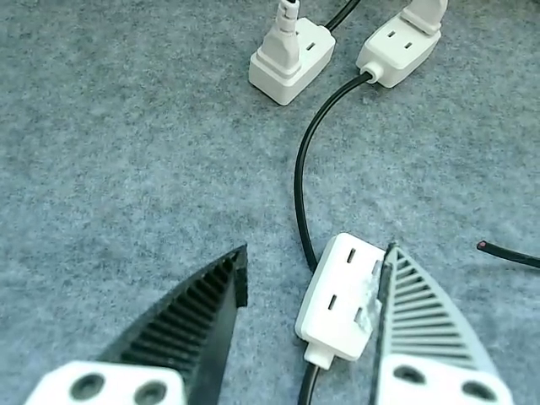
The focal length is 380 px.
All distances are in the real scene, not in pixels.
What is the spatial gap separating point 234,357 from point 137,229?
0.076 meters

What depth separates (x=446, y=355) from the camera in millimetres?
81

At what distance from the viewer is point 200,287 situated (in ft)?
0.352

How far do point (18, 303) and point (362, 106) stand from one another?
0.205 m

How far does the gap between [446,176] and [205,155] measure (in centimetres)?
13.4

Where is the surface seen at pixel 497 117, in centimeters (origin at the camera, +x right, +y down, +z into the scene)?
(13.9, -5.2, 23.3)

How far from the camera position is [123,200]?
0.630 feet

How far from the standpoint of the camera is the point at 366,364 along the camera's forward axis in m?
0.171

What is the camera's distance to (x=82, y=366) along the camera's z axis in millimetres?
75

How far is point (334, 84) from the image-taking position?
0.767 ft

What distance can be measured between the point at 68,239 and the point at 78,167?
0.039 metres

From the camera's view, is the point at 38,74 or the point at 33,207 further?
the point at 38,74

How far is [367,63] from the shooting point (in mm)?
221

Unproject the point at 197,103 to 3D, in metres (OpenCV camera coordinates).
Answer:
(-0.041, -0.057, 0.219)

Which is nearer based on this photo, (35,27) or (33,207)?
(33,207)

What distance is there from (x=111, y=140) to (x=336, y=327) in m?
0.148

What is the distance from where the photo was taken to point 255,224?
193 mm

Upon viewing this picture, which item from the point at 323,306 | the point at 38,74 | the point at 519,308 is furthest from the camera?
the point at 38,74

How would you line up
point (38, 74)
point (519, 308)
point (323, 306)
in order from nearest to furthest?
point (323, 306) → point (519, 308) → point (38, 74)

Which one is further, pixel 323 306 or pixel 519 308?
pixel 519 308

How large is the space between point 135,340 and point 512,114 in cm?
24.9

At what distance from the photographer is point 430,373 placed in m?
0.074

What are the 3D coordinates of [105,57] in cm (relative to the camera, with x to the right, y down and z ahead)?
(-9.7, -8.5, 22.6)
